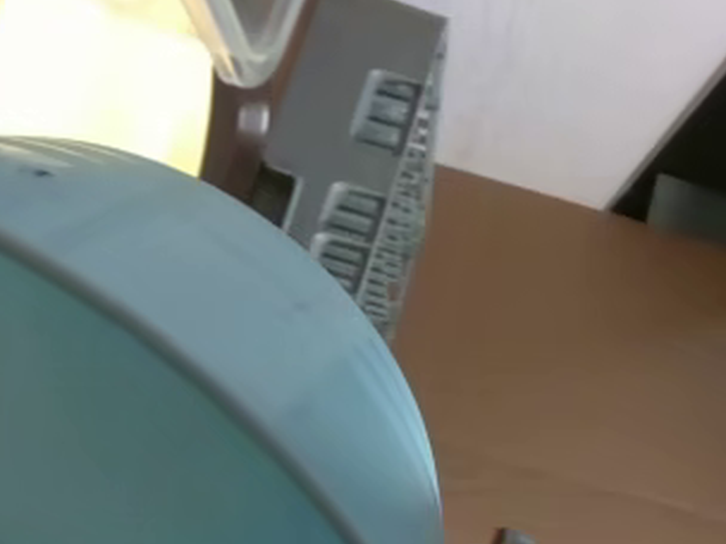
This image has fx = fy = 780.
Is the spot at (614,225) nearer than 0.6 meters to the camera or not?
no

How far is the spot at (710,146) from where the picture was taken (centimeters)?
approx. 95.8 centimeters

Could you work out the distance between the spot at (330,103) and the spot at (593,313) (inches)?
approx. 27.3 inches

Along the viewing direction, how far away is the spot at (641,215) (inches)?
approx. 46.0 inches

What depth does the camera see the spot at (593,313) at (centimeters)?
approx. 114.2 centimeters

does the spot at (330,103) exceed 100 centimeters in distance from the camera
no

